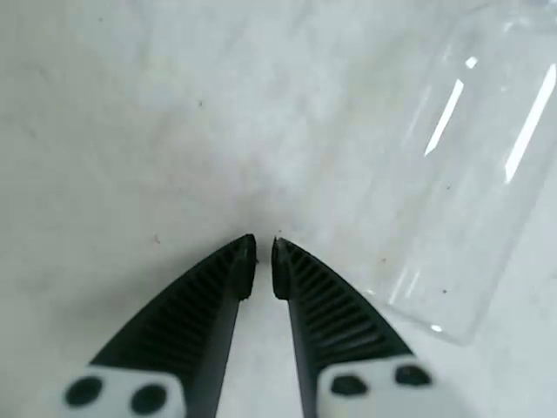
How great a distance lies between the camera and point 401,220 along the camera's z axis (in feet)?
0.454

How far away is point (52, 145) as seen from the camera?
113 mm

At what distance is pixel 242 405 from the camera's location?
12.8 centimetres

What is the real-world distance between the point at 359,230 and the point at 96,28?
0.102m

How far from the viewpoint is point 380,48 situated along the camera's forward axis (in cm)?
13.4

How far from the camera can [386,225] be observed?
13.7 centimetres

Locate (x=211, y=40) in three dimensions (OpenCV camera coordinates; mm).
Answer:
(-23, -52, 122)

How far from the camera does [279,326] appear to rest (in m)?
0.129

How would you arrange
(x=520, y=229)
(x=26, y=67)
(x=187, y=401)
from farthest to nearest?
(x=520, y=229)
(x=26, y=67)
(x=187, y=401)

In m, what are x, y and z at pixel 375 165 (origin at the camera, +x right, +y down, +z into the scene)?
(0.031, -0.015, 0.135)

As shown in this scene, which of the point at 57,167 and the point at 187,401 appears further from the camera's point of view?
the point at 57,167

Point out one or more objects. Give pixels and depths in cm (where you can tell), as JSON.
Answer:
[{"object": "clear bottle", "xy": [461, 183]}, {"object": "white bench", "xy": [131, 114], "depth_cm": 11.7}]

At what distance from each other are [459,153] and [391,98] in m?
0.032

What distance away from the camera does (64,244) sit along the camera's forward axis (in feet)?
0.376

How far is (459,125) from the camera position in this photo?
0.142m

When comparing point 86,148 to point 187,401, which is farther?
point 86,148

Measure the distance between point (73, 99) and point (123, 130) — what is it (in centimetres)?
1.5
